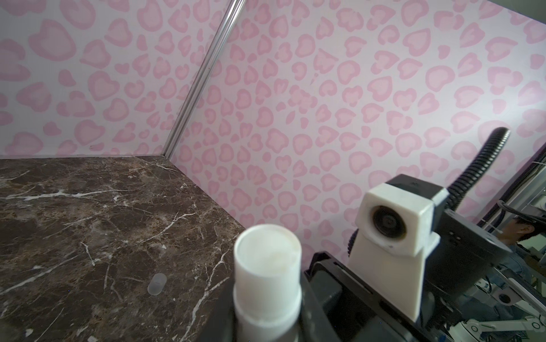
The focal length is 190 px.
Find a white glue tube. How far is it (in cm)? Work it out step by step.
Location: (268, 247)
Edges: (235, 283), (299, 283)
Size in pixels = 299 - 235 = 64 px
Real size: about 2.2 cm
Depth = focal length * real size / size in pixels = 190 * 2.2 / 64 = 6.5 cm
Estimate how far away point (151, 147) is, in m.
0.75
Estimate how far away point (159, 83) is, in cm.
63.9
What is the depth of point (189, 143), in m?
0.82
